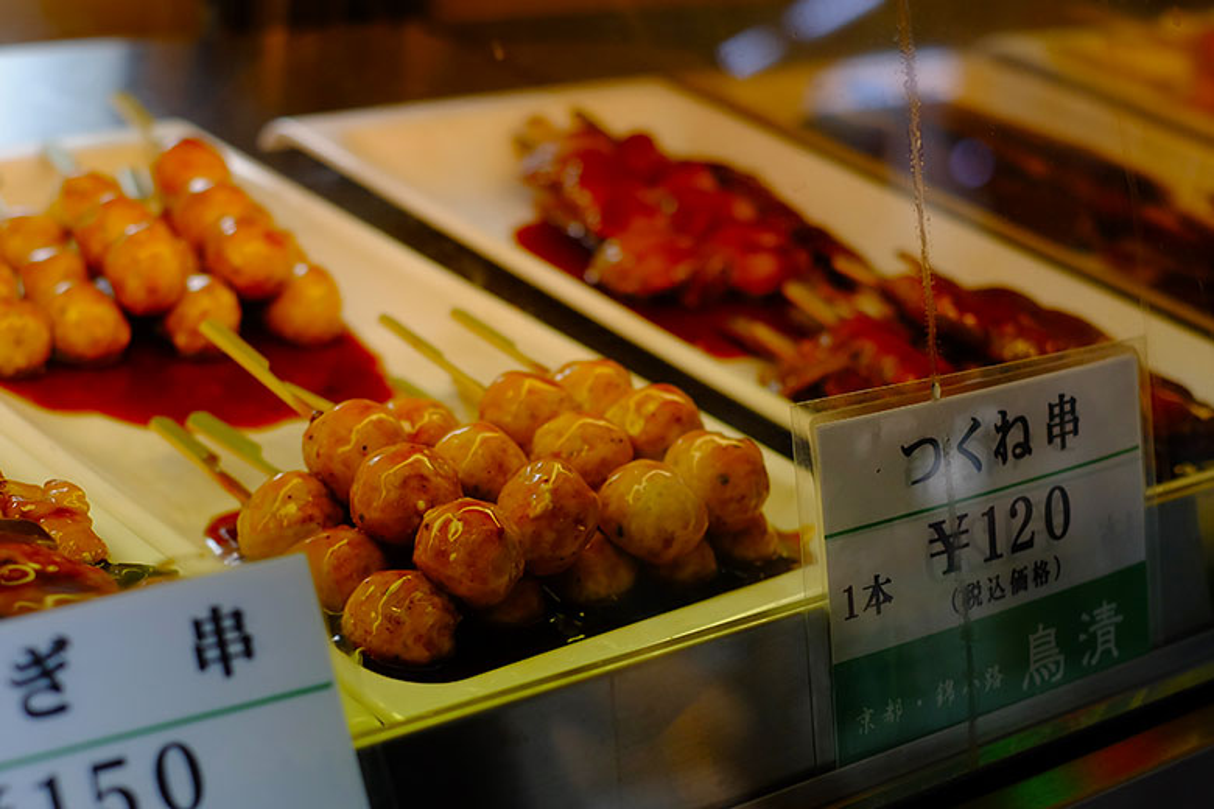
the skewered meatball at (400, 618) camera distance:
511 mm.
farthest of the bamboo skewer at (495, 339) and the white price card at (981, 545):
The bamboo skewer.
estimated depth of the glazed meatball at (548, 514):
528 mm.
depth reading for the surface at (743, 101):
997 mm.
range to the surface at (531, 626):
532 mm.
